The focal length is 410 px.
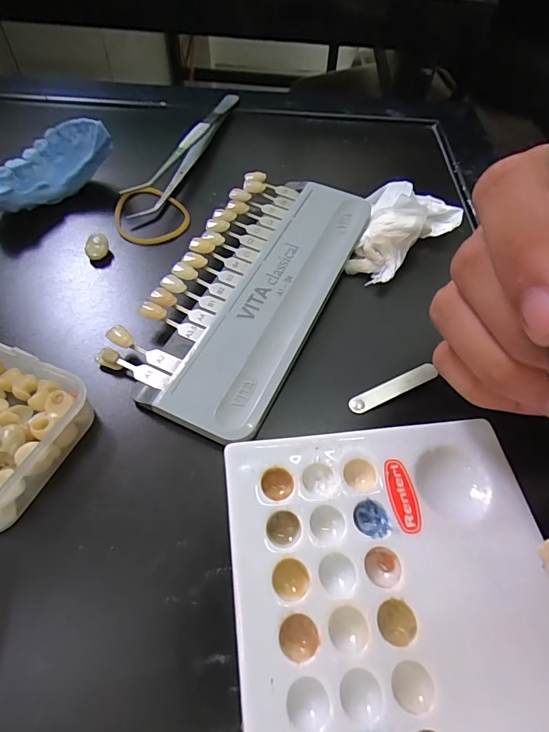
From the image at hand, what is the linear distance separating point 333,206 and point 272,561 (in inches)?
6.70

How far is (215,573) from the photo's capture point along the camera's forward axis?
126 mm

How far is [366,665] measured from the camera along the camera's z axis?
0.347 ft

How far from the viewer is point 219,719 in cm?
10.6

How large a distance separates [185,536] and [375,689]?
0.066 metres

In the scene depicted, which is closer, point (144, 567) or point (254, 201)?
point (144, 567)

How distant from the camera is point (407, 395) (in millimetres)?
162

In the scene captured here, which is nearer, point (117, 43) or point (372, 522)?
point (372, 522)

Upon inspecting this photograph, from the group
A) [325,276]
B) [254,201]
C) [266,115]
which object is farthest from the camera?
[266,115]

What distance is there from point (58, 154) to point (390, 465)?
0.730 ft

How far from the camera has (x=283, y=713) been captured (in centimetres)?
10.0

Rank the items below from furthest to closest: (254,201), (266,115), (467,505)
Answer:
(266,115) > (254,201) > (467,505)

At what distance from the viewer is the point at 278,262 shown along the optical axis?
0.189m

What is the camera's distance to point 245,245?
200 millimetres

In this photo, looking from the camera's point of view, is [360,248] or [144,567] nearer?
[144,567]

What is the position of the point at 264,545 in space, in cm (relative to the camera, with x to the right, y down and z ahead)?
(-0.3, 5.2, 12.0)

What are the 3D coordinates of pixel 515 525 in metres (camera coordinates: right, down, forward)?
(0.074, 0.049, 0.127)

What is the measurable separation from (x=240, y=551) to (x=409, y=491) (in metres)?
0.056

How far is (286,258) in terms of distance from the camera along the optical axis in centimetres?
19.1

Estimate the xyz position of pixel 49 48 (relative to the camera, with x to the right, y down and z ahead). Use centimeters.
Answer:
(-17.2, -24.3, 31.6)

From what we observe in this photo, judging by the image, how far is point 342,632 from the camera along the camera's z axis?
0.112 metres

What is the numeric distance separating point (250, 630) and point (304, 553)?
0.079ft

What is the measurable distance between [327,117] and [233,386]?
0.742ft
